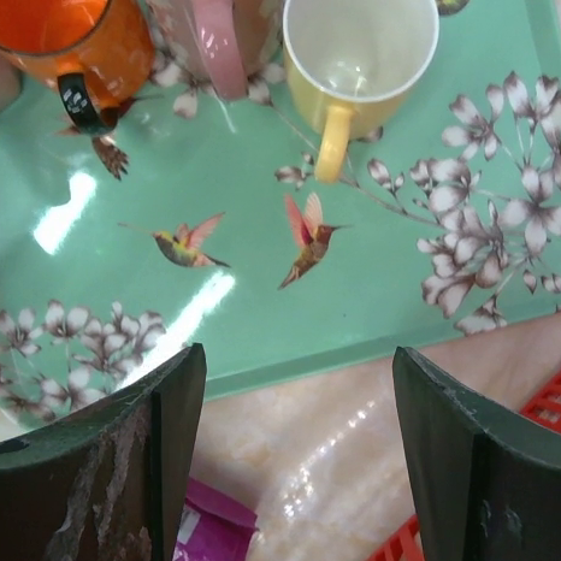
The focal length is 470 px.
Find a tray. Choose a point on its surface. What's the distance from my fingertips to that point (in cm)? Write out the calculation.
Where the fingertips would meet: at (299, 357), depth ≈ 14.9 cm
Tray: at (460, 243), depth ≈ 34.8 cm
Forward = object depth - fingertip depth = 34.8 - 14.9 = 19.9 cm
Right of the fingertips ≈ 11.4 cm
Down from the fingertips ≈ -5.6 cm
Straight-line distance = sqrt(forward^2 + right^2 + down^2) = sqrt(19.9^2 + 11.4^2 + (-5.6)^2) = 23.6 cm
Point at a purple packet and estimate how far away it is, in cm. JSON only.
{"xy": [217, 530], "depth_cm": 29.0}
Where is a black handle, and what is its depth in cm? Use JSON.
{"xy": [93, 123], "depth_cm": 27.2}
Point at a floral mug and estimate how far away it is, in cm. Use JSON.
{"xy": [222, 41], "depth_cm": 22.9}
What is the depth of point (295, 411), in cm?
34.9
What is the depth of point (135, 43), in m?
0.29
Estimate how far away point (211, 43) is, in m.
0.23
